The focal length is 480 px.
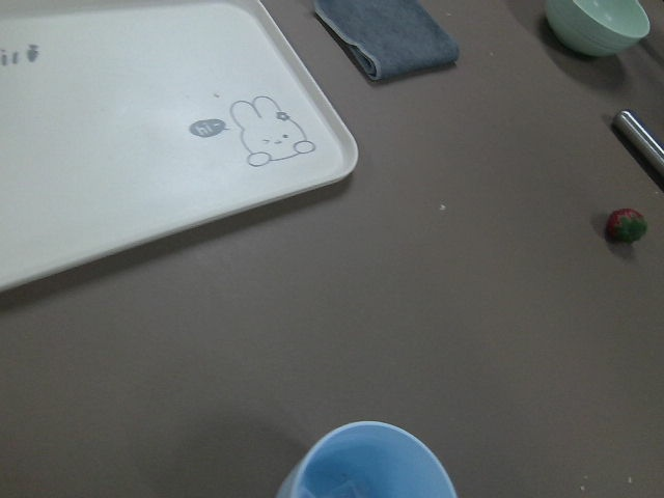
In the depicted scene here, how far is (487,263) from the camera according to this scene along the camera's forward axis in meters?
0.39

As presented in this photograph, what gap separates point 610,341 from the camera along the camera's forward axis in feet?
1.30

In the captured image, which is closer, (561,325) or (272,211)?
(272,211)

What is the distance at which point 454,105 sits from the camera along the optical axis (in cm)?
47.8

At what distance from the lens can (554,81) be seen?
560 millimetres

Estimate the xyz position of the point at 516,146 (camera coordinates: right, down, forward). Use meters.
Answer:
(0.182, -0.104, 0.479)

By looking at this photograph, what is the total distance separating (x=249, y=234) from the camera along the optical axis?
0.34 metres

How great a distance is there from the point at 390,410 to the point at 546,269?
198 millimetres

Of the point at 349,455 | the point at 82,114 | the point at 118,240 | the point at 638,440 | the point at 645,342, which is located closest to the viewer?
the point at 349,455

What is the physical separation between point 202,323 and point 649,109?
0.61 metres

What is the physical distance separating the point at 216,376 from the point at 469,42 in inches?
18.09

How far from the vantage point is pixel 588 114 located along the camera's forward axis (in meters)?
0.55

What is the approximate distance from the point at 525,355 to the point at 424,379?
90 mm

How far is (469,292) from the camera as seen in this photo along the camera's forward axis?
374mm

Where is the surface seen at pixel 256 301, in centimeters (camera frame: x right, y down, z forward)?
(-4.9, 3.2, 31.4)

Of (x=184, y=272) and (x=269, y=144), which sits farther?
(x=269, y=144)

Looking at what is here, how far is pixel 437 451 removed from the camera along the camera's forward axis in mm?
305

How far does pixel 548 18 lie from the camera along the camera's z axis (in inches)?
23.23

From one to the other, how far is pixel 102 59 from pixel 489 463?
1.307 feet

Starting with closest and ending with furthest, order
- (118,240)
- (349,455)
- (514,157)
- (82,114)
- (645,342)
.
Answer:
(349,455), (118,240), (82,114), (645,342), (514,157)

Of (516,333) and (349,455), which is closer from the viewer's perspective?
(349,455)

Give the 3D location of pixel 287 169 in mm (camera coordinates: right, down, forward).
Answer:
(-34, -63, 371)

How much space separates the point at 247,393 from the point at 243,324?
0.04 metres
